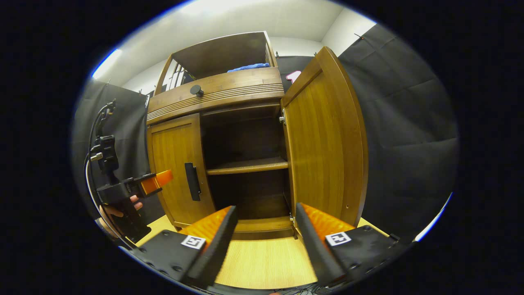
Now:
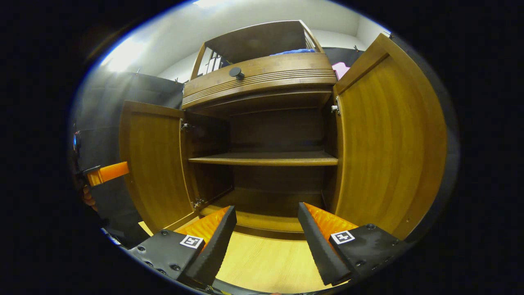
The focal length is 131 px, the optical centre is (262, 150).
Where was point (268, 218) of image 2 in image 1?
[238, 222]
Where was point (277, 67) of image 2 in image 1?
[233, 84]
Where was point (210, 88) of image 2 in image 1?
[172, 105]
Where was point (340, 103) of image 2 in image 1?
[286, 114]
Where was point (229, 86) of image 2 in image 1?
[190, 103]
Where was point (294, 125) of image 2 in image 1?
[250, 134]
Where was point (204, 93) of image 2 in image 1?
[168, 109]
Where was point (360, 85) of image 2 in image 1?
[299, 98]
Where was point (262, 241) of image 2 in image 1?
[238, 244]
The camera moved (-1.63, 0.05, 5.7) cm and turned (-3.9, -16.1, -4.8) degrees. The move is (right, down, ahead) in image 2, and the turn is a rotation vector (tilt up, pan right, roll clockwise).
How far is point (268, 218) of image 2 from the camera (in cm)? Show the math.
In image 1: (238, 222)
Lens distortion: too large to triangulate
Depth by eye ≈ 49.3 cm
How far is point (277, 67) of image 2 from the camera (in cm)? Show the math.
In image 1: (233, 84)
Lens distortion: too large to triangulate
Depth by eye ≈ 32.5 cm
